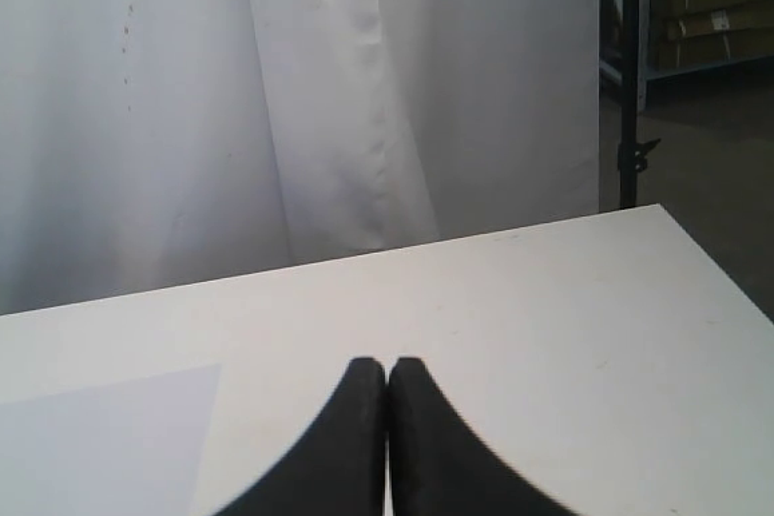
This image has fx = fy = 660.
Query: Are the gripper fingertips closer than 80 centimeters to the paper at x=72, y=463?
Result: Yep
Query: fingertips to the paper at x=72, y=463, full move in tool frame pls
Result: 21.6 centimeters to the left, 22.8 centimeters down and 29.7 centimeters forward
